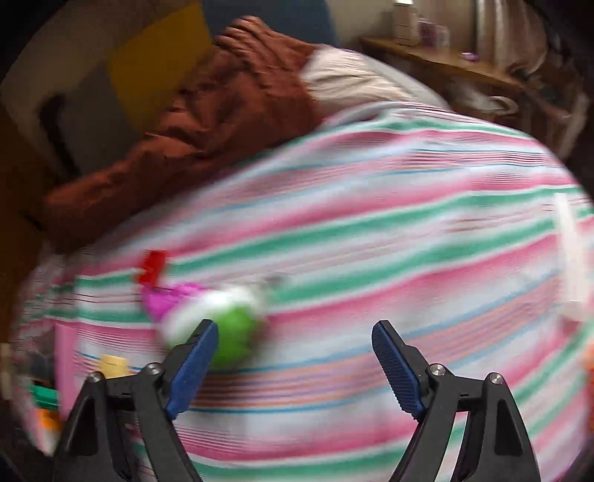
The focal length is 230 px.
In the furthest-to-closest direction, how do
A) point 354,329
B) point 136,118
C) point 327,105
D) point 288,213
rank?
1. point 136,118
2. point 327,105
3. point 288,213
4. point 354,329

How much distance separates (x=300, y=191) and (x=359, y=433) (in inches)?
7.78

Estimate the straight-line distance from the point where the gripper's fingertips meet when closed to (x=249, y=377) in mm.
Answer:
56

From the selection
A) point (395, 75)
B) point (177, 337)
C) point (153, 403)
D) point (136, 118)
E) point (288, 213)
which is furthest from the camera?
point (136, 118)

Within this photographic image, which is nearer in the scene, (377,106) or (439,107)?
(377,106)

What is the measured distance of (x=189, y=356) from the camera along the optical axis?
3.13 inches

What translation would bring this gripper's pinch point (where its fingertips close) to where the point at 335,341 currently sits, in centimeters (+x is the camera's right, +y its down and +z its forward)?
(2.5, 1.7, 1.1)

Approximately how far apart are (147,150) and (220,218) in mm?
135

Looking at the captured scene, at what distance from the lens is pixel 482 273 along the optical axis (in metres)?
0.135

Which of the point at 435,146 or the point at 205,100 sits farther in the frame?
the point at 205,100

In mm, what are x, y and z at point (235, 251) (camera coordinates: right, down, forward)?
(-50, -6, 187)

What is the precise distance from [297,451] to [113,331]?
20.7 centimetres

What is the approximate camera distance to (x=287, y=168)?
21.3 cm

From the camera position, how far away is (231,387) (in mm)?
137

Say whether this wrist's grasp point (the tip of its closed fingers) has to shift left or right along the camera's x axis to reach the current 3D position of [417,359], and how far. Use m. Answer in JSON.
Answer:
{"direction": "right", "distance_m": 0.048}

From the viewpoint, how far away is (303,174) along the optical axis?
210 mm

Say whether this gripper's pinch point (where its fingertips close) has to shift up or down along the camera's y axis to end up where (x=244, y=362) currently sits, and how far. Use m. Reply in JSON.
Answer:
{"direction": "down", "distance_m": 0.035}

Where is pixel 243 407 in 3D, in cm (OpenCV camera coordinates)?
(-3.5, 10.0, 12.8)

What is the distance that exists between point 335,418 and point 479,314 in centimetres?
12.4

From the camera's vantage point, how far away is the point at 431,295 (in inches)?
5.46

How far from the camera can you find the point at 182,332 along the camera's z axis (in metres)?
0.112

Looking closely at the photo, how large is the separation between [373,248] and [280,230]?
0.249 feet

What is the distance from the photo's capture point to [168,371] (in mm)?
68

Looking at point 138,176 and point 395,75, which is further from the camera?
point 395,75

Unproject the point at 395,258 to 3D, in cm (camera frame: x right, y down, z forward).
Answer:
(7.4, -0.1, 15.7)

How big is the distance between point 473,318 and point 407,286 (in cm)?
6.0

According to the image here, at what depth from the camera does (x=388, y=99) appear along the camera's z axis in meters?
0.254
